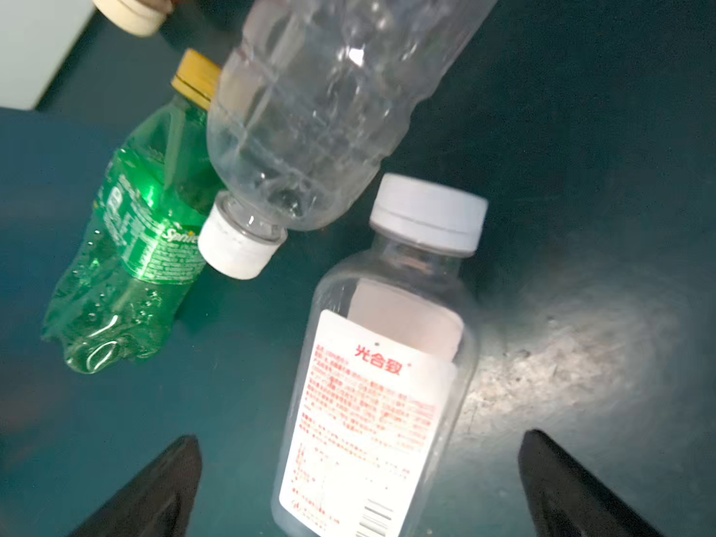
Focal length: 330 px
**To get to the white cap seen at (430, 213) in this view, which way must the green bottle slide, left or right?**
right

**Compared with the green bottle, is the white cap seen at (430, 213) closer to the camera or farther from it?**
closer

